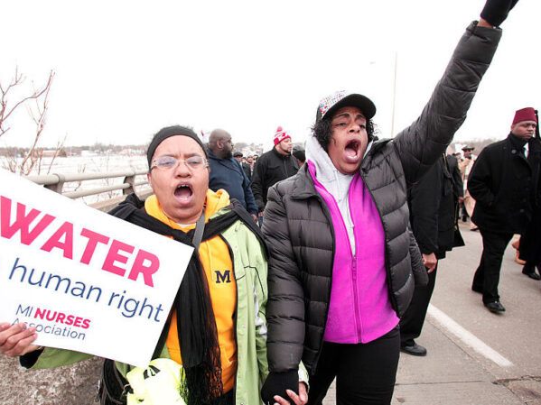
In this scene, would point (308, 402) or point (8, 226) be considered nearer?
point (8, 226)

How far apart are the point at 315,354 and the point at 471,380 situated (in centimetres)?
193

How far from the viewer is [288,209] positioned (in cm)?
167

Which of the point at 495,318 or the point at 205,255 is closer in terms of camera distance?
the point at 205,255

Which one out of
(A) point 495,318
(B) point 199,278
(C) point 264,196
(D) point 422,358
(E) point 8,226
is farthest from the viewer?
(C) point 264,196

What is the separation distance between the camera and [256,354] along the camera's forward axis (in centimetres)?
153

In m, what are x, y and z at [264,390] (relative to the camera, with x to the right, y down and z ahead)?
(-0.03, 0.86, 1.44)

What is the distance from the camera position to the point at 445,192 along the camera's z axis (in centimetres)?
317

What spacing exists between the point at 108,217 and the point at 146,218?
185 millimetres

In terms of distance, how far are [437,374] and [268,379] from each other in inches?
82.7

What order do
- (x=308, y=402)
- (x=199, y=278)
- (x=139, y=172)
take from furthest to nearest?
(x=139, y=172) → (x=308, y=402) → (x=199, y=278)

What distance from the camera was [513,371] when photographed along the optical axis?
2.87 m

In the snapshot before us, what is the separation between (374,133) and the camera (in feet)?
6.33

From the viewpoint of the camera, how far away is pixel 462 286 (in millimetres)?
4891

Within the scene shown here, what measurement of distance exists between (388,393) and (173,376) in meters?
1.16

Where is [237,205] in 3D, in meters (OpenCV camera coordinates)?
(-0.17, 0.01, 1.57)

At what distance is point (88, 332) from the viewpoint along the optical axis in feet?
3.72

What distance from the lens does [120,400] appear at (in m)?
1.26

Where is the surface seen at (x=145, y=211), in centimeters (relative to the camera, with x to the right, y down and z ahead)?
(-58, 4, 140)

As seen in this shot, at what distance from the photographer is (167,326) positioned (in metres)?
1.30

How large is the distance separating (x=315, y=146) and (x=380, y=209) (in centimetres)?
49

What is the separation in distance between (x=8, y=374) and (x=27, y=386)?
0.15 m

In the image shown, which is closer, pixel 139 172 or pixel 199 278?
pixel 199 278
